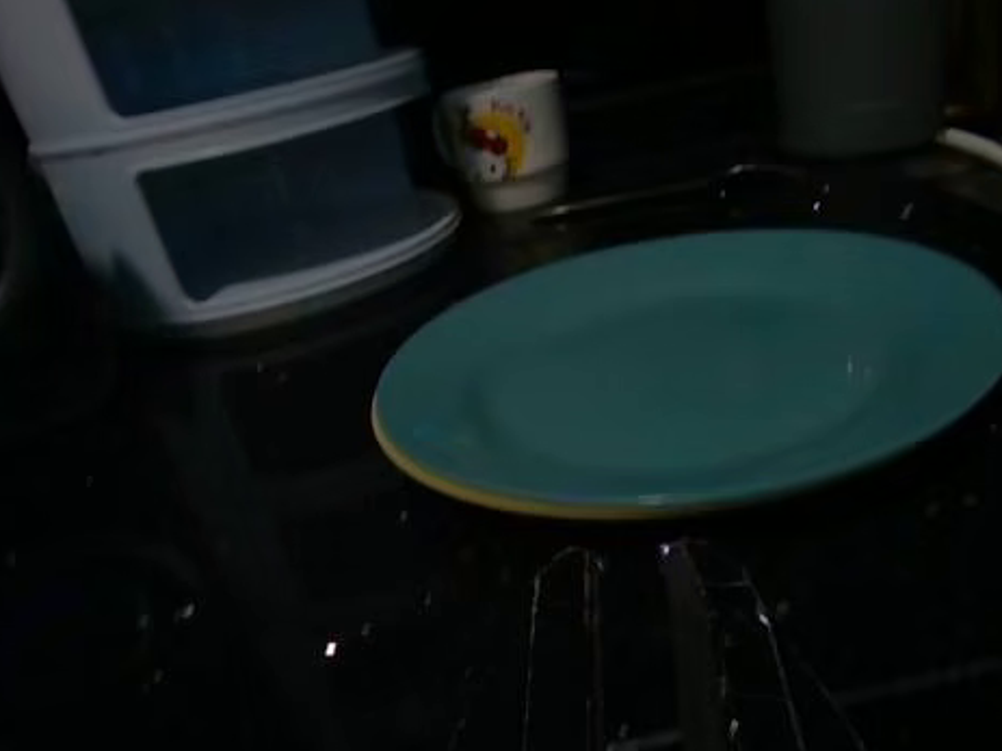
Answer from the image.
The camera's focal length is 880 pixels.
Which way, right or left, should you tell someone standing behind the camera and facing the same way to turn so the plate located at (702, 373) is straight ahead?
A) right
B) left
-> A) right
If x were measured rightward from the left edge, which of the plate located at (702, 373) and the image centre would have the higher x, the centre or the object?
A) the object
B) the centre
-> A) the object
